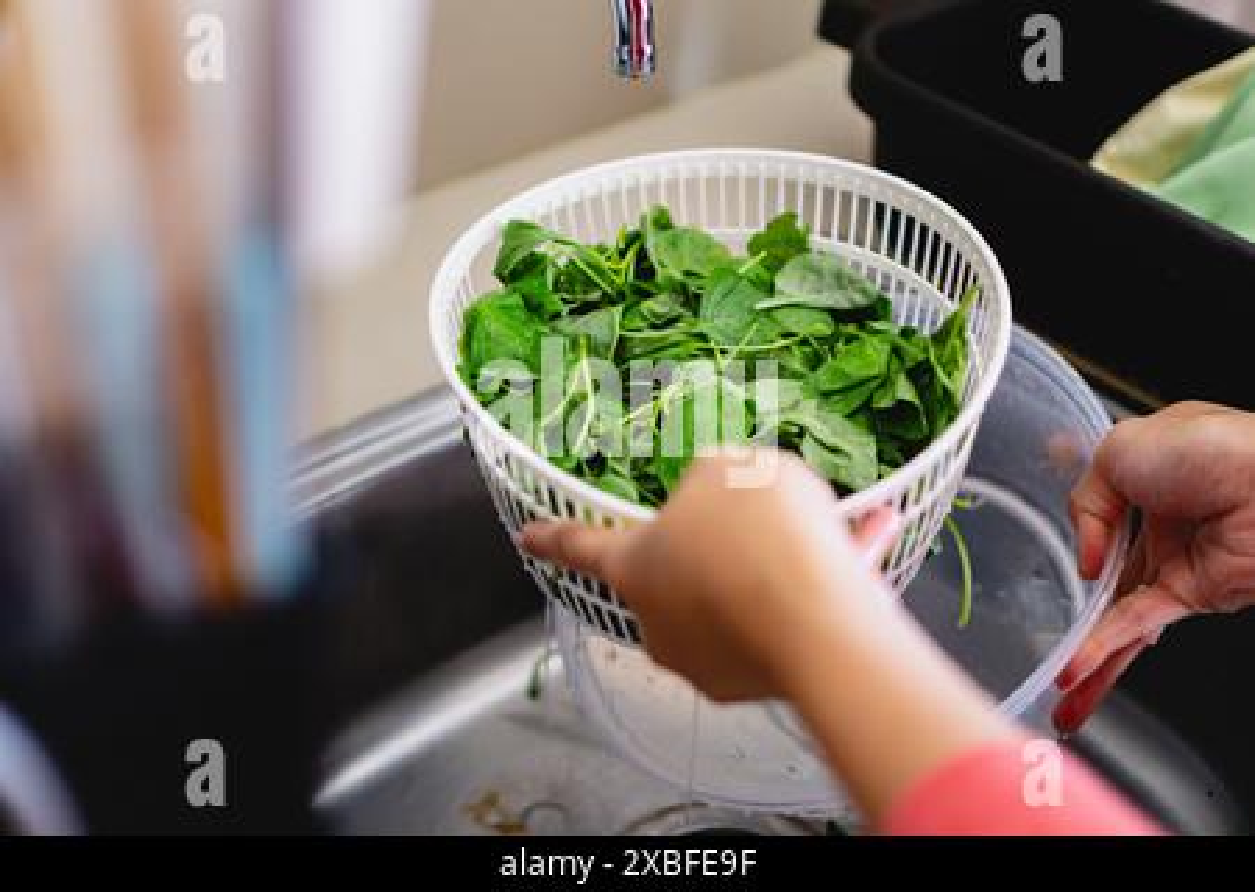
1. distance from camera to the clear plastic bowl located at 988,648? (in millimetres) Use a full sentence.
The z-distance from the camera to the clear plastic bowl located at 988,648 is 981 mm.
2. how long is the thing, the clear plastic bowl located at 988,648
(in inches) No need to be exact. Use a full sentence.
The overall length of the clear plastic bowl located at 988,648 works out to 10 in.
